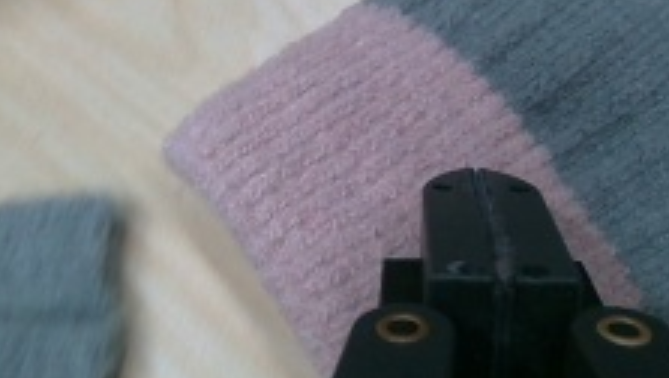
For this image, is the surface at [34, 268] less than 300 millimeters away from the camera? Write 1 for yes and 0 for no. 1
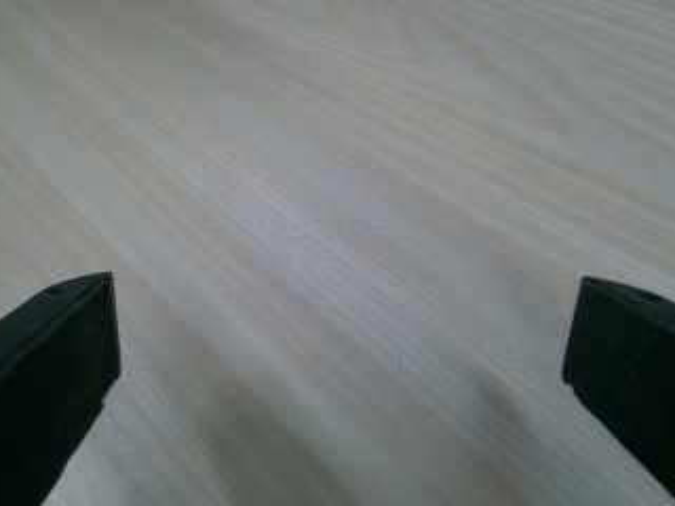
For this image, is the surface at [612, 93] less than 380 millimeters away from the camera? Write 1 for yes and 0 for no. 1
